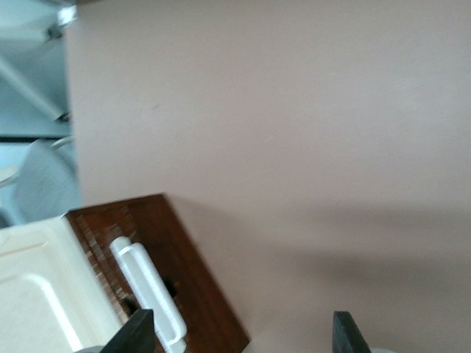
1. If you measured the long white bar handle at (149, 295) with a tape, what would you get along its longest side in inches? Number only.
8.1
